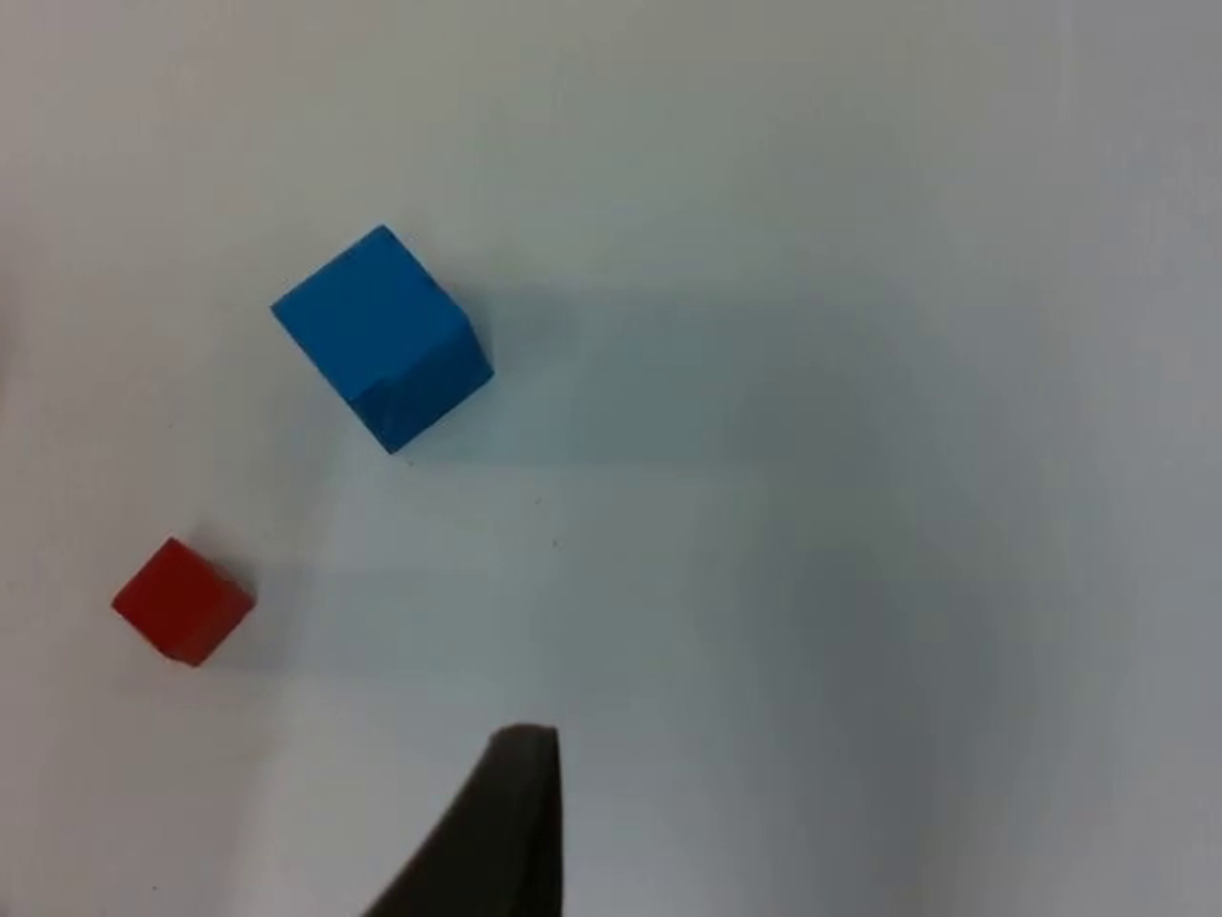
1. With y growing downward, would a filter keeping objects whose y is smaller than the y of the blue block near column 375, row 323 keep the small red cube near column 180, row 600?
No.
2. If a gradient fades the image to black at its top edge, which of the small red cube near column 180, row 600 or the blue block near column 375, row 323 would be dimmed more?
The blue block.
3. In Hebrew reading order, which of the blue block near column 375, row 323 or the small red cube near column 180, row 600 would be read first?
The blue block.
4. If the photo were cut vertically halfway between the blue block near column 375, row 323 and the small red cube near column 180, row 600, would the small red cube near column 180, row 600 be on the right or left piece?
Left.
